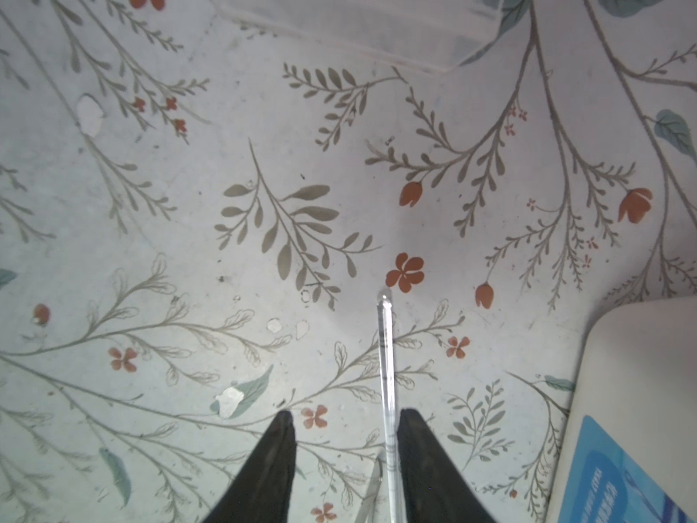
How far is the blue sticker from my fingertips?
About 124 mm.
